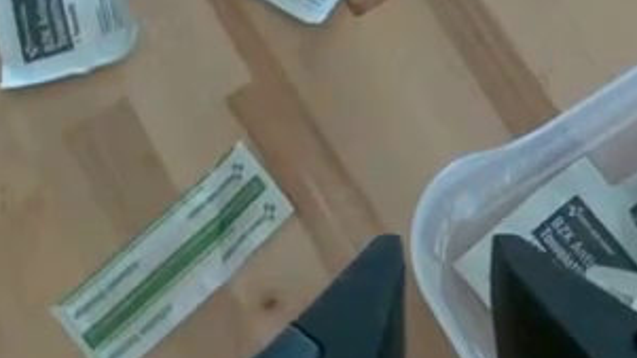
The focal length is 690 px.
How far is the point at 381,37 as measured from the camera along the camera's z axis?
0.251 metres

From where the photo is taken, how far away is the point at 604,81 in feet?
0.772

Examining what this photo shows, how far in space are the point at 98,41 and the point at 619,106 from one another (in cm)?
19.2

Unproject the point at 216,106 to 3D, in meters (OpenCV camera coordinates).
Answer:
(-0.036, -0.026, 0.257)

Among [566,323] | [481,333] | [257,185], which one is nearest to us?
[566,323]

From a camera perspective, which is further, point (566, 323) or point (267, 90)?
point (267, 90)

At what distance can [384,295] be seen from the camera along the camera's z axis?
3.26 inches

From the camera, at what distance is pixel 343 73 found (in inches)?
9.89

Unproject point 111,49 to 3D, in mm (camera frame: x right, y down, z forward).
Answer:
(-76, -48, 266)

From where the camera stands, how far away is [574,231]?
0.219m

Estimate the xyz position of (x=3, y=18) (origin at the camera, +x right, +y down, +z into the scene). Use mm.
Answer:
(-119, -62, 275)

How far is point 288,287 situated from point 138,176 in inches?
2.68

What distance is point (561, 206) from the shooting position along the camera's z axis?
22.1 centimetres

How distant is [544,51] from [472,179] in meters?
0.054

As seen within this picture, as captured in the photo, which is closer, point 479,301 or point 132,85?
point 479,301

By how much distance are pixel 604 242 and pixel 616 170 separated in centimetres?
2.6

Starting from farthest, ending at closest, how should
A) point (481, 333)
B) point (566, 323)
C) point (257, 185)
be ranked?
point (257, 185)
point (481, 333)
point (566, 323)

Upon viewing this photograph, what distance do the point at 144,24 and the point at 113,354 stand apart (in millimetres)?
120

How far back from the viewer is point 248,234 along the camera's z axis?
0.247 metres

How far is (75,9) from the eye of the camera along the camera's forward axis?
270mm

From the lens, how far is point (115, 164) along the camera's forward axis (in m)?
0.260

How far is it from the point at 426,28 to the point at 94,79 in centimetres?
12.5
